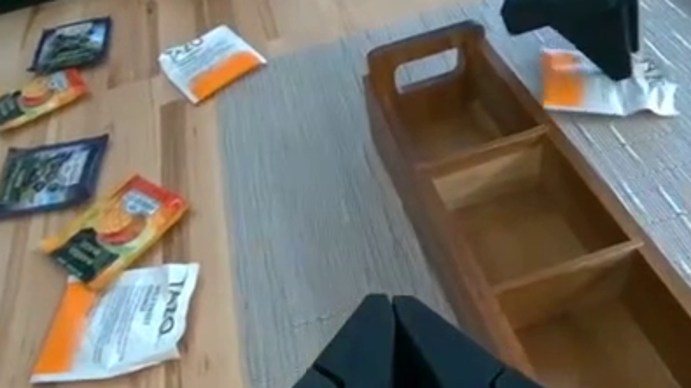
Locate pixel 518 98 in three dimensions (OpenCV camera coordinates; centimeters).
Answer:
(9.5, -5.2, 31.6)

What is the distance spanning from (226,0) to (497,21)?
23.8 centimetres

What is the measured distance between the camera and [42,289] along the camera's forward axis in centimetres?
32.7

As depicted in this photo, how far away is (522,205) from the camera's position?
306 mm

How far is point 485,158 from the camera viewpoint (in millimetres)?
296

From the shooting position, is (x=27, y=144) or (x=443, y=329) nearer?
(x=443, y=329)

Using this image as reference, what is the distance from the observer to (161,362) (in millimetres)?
284

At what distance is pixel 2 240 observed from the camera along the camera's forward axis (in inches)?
14.11

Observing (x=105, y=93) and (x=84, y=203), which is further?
(x=105, y=93)

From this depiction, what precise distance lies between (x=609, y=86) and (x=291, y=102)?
0.211 metres

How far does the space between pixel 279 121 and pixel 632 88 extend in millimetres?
230

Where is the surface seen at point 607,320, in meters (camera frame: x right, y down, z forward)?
(0.120, 0.058, 0.259)

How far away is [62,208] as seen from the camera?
36.9 cm

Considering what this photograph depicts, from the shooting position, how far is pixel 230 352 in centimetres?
28.2

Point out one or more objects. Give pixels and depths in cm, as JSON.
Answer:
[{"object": "sachet", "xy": [611, 88], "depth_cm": 36.7}]

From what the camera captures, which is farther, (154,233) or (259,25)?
(259,25)

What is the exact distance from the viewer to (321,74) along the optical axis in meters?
0.424

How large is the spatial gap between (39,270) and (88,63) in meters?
0.212
